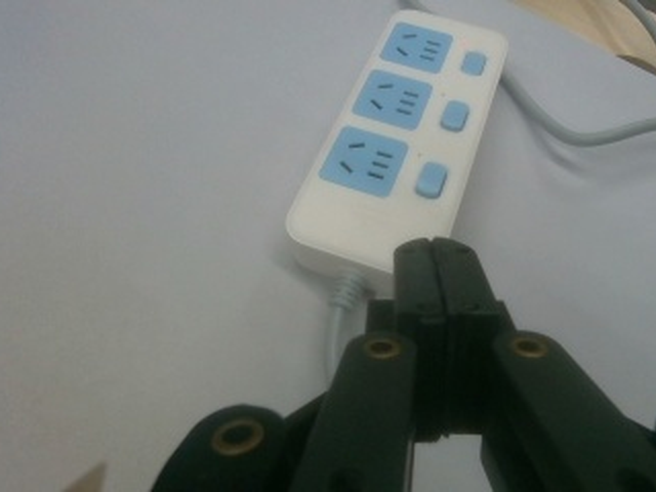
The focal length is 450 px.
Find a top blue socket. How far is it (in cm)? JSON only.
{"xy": [417, 46], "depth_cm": 24.9}
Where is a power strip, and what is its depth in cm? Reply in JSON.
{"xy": [380, 193], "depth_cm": 20.3}
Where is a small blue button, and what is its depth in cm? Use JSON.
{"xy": [431, 179], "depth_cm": 20.6}
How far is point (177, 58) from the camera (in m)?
0.275
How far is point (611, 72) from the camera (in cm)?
29.2
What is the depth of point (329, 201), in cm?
19.9
